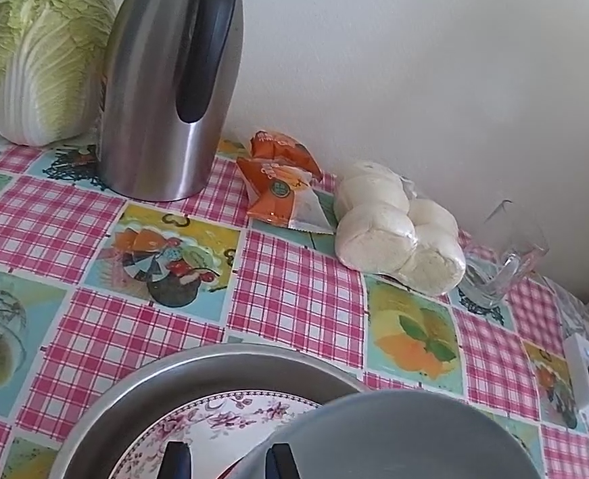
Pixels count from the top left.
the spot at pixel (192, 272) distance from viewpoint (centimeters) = 34.8
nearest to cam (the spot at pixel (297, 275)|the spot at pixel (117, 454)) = spot at pixel (117, 454)
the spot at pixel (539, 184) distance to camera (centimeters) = 59.0
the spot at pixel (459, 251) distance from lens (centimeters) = 41.8
